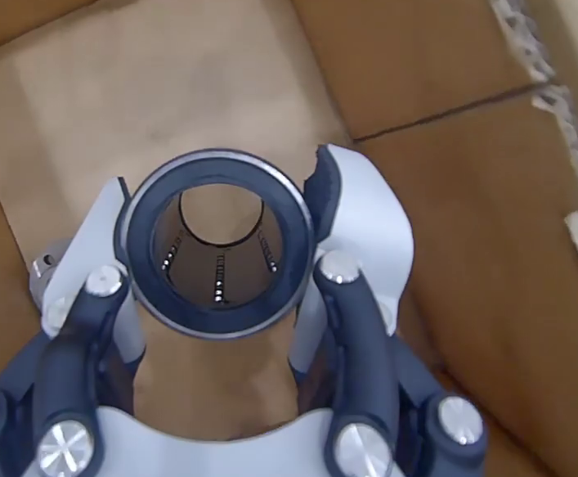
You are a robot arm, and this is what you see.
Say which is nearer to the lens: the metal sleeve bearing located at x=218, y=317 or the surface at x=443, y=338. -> metal sleeve bearing located at x=218, y=317
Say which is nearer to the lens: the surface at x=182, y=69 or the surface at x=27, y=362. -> surface at x=27, y=362
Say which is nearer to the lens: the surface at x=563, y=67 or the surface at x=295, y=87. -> surface at x=563, y=67
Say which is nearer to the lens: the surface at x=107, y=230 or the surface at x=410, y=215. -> surface at x=107, y=230
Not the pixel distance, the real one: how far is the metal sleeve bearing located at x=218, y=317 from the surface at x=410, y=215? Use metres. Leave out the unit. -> 0.132
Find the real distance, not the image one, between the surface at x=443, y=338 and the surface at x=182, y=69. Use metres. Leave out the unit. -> 0.216
